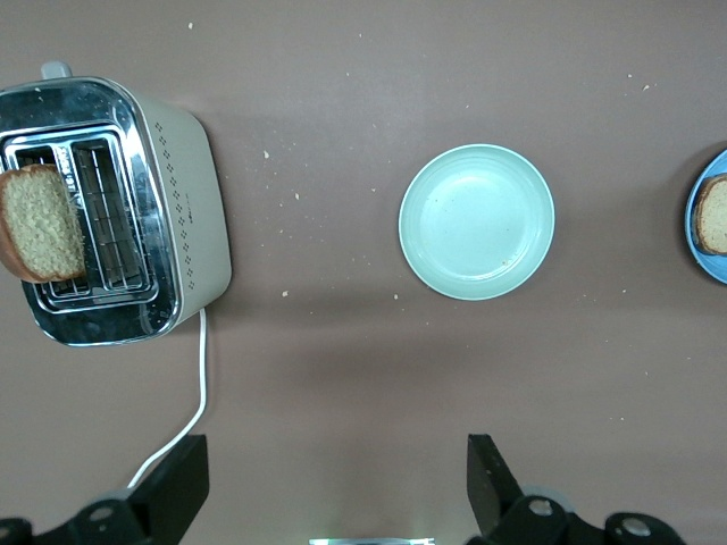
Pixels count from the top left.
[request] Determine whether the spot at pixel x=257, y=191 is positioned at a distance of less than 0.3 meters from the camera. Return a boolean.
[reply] false
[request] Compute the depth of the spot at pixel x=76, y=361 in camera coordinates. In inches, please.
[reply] about 24.6 inches
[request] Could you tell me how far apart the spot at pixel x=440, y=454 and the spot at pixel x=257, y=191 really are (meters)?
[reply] about 0.456 meters
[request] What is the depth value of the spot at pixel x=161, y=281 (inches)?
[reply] about 16.4 inches
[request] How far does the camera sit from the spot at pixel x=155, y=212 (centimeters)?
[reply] about 40.2 centimeters
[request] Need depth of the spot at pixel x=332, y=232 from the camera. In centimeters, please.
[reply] about 58.3 centimeters
